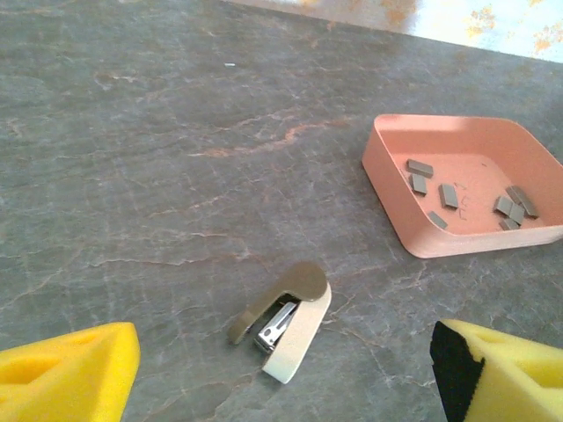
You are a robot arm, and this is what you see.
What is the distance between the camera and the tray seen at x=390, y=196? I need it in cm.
28.2
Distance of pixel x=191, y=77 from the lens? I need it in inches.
13.9
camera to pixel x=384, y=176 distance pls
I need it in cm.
28.5
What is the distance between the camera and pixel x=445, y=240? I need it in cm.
24.2
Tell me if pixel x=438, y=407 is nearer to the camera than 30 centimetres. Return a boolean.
True
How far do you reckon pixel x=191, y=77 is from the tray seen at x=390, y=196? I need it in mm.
231
